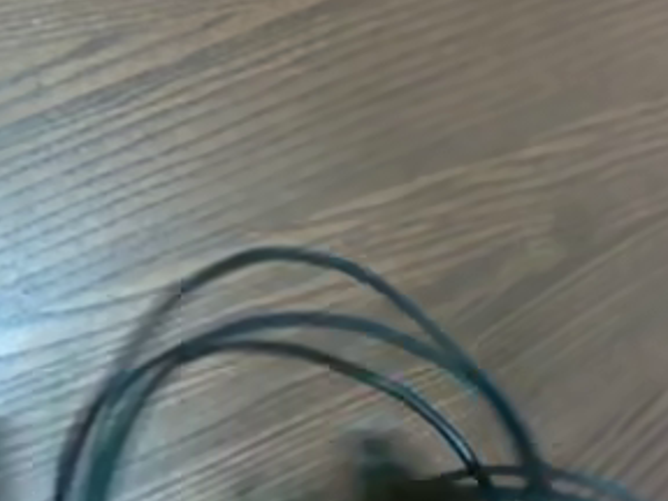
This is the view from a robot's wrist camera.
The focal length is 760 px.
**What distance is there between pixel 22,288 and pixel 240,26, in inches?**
7.4 inches

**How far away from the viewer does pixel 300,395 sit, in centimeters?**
36.7 centimeters

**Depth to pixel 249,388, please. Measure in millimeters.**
353 millimeters

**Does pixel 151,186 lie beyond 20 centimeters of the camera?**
yes

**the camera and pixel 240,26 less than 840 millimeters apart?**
yes

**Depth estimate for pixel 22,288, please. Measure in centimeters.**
30.8 centimeters

